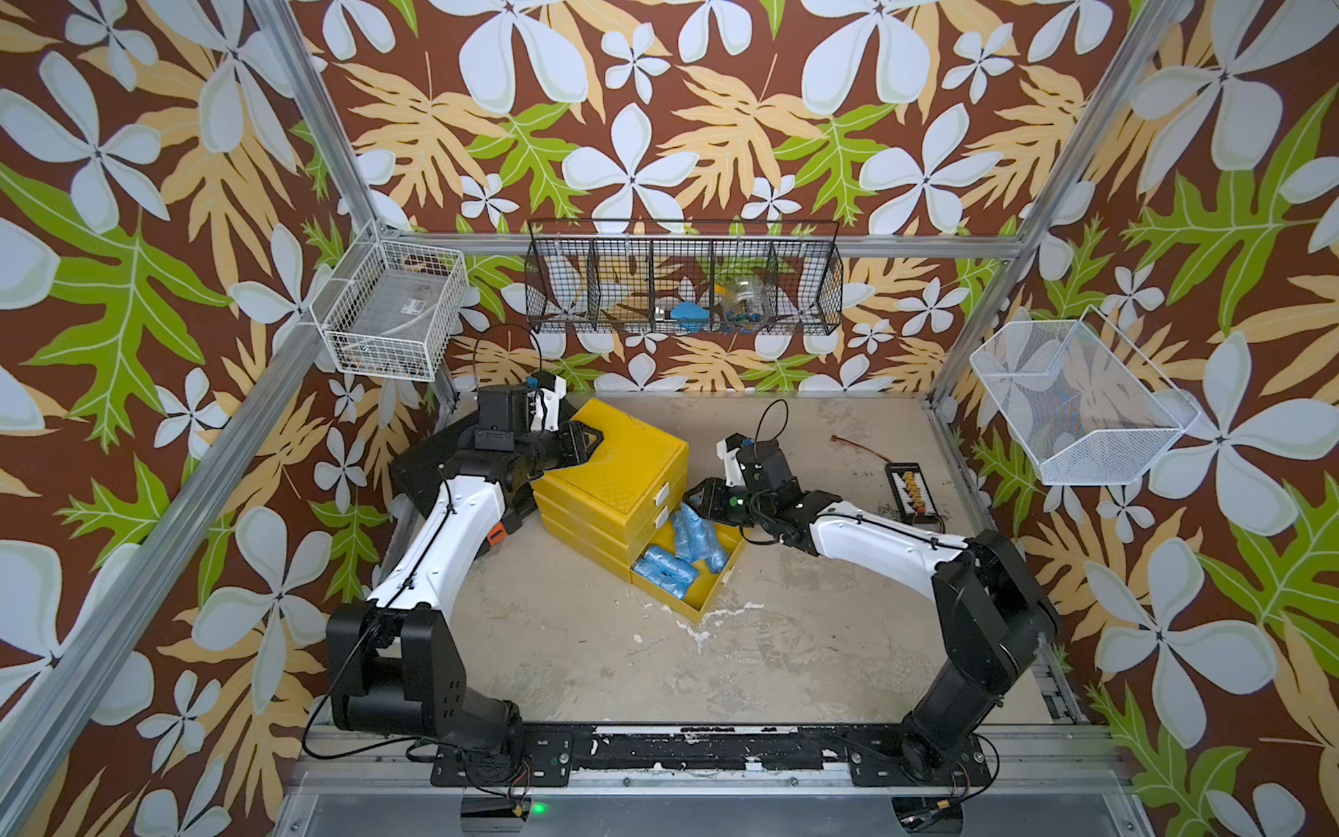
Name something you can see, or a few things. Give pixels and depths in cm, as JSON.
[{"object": "red black wire", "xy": [834, 437], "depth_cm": 114.4}, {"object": "black wire basket", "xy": [622, 275], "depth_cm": 98.2}, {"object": "black base rail", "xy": [777, 755], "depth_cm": 76.7}, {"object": "black plastic tool case", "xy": [454, 451], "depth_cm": 62.6}, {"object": "white wire basket", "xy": [386, 305], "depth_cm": 87.1}, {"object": "white mesh basket", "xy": [1044, 375], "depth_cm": 91.3}]
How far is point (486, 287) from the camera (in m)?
1.043
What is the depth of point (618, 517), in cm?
76.7
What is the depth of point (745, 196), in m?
0.899
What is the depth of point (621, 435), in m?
0.874
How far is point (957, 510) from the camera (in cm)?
104.2
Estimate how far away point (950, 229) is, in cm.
95.1
